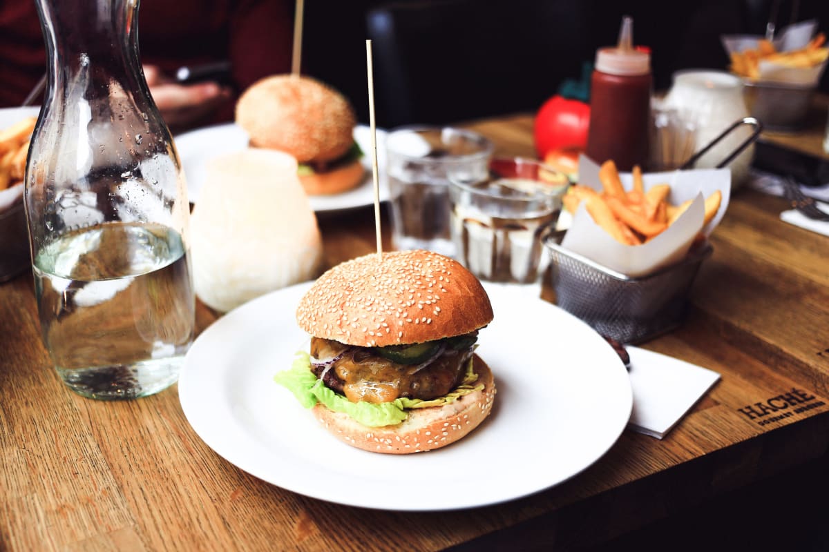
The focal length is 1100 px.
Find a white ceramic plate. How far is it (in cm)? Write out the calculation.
Pixel: (460, 474)
Endpoints: (182, 405), (629, 415)
Apparent span = √((629 - 182)² + (415 - 405)²) = 447 px
Real span ≈ 26.5 cm
Depth = focal length · real span / apparent span = 1100 · 26.5 / 447 = 65.2 cm
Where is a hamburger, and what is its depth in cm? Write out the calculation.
Pixel: (394, 352)
Endpoints: (393, 452), (394, 252)
Apparent span = √((394 - 393)² + (452 - 252)²) = 200 px
Real span ≈ 11.8 cm
Depth = focal length · real span / apparent span = 1100 · 11.8 / 200 = 64.9 cm
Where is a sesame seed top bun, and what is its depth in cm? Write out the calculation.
Pixel: (394, 299)
Endpoints: (297, 308), (488, 296)
Apparent span = √((488 - 297)² + (308 - 296)²) = 191 px
Real span ≈ 11.3 cm
Depth = focal length · real span / apparent span = 1100 · 11.3 / 191 = 65.1 cm
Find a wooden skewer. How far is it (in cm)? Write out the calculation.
Pixel: (374, 149)
Endpoints: (367, 40), (378, 253)
Apparent span = √((378 - 367)² + (253 - 40)²) = 213 px
Real span ≈ 12.4 cm
Depth = focal length · real span / apparent span = 1100 · 12.4 / 213 = 64.0 cm
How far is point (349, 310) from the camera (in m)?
0.644
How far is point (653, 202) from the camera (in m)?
0.758
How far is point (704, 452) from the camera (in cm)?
63.8
